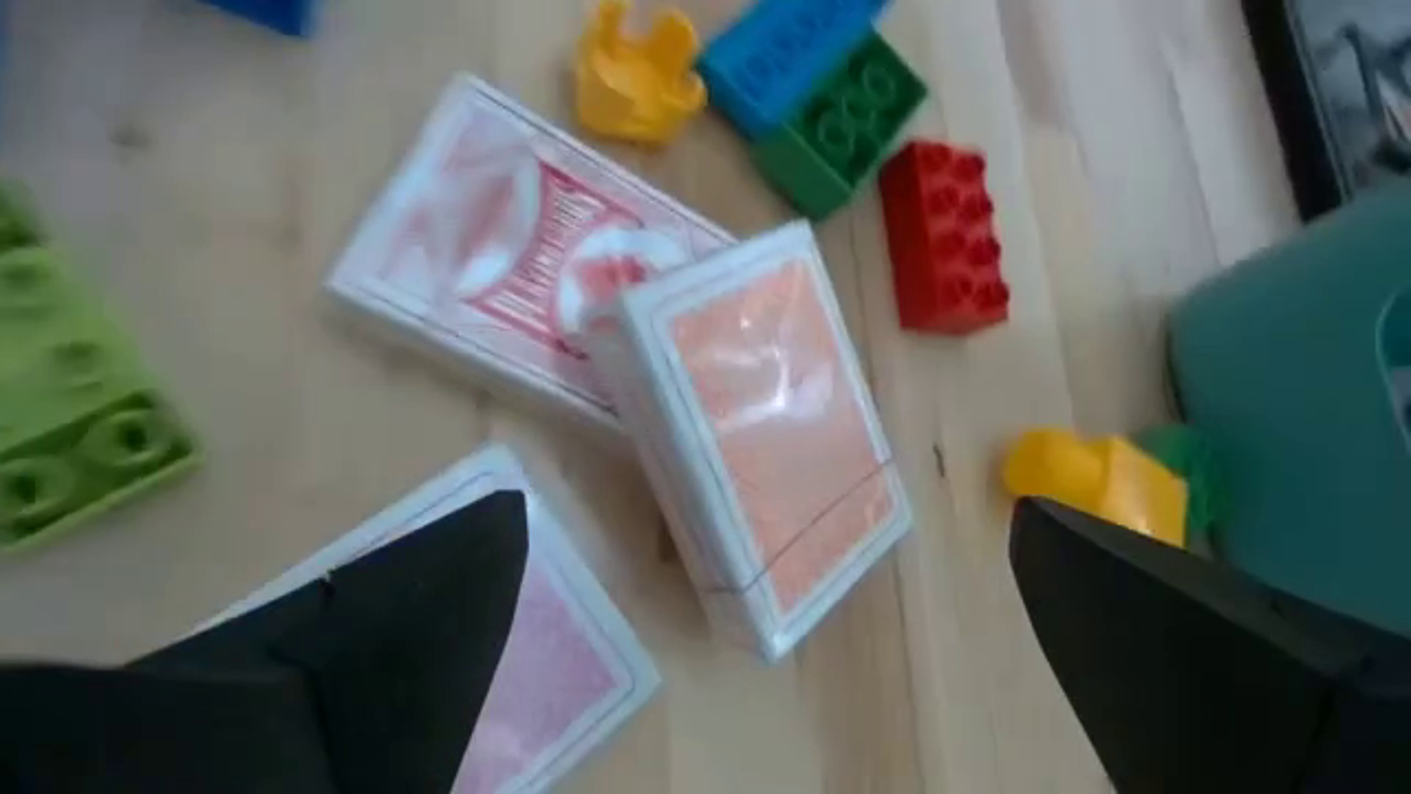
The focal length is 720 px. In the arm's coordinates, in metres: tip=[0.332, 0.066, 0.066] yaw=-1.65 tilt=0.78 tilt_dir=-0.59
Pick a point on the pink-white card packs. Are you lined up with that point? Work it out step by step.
Pink-white card packs: pixel (759, 442)
Going straight down, the gripper lands at: (607, 560)
Gap right in the picture ≈ 0.024 m
Gap up in the picture ≈ 0.025 m
Picture right, in the arm's axes = (cos(yaw), sin(yaw)) = (cos(-1.65), sin(-1.65)) = (-0.079, -0.997)
Picture up, in the arm's axes = (-sin(yaw), cos(yaw)) = (0.997, -0.079)
Move = gap right × picture right + gap up × picture up = 0.024 × (-0.079, -0.997) + 0.025 × (0.997, -0.079) = (0.023, -0.026) m
New position = tip + move = (0.332, 0.066) + (0.023, -0.026) = (0.355, 0.040) m
Length of the move = √(0.023² + (-0.026)²) = 0.035 m
Lined up (within 0.02 m)? 0.035 ≥ 0.02, so no
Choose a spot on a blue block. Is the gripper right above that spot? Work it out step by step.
Blue block: pixel (785, 54)
Going straight down, the gripper lands at: (607, 560)
Gap right in the picture ≈ 0.048 m
Gap up in the picture ≈ 0.162 m
Picture right, in the arm's axes = (cos(yaw), sin(yaw)) = (cos(-1.65), sin(-1.65)) = (-0.079, -0.997)
Picture up, in the arm's axes = (-sin(yaw), cos(yaw)) = (0.997, -0.079)
Move = gap right × picture right + gap up × picture up = 0.048 × (-0.079, -0.997) + 0.162 × (0.997, -0.079) = (0.158, -0.061) m
New position = tip + move = (0.332, 0.066) + (0.158, -0.061) = (0.490, 0.005) m
Length of the move = √(0.158² + (-0.061)²) = 0.169 m
Lined up (within 0.02 m)? 0.169 ≥ 0.02, so no
